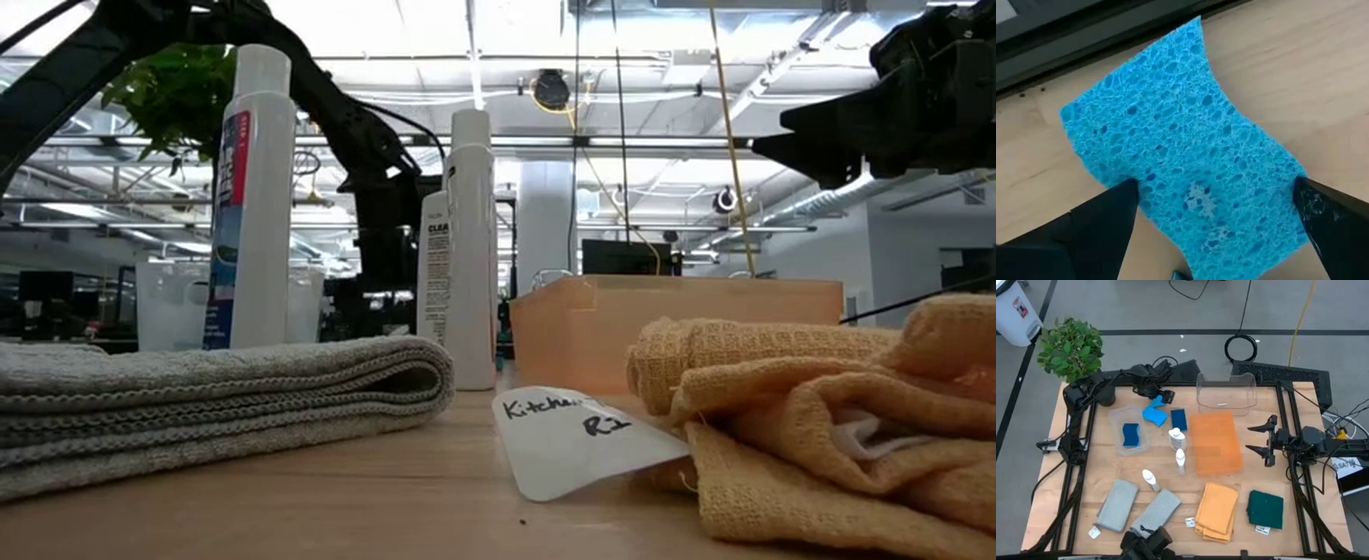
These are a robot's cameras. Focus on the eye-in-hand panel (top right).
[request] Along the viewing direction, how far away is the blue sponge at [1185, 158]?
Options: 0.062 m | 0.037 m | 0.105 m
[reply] 0.105 m
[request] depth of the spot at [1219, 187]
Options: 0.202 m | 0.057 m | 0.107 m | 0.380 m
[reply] 0.107 m
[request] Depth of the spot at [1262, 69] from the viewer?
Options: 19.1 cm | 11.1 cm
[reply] 11.1 cm
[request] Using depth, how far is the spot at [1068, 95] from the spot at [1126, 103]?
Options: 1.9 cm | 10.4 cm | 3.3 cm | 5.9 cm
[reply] 3.3 cm
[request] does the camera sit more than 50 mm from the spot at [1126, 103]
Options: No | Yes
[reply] Yes
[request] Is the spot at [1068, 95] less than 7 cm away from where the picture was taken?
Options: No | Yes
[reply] No
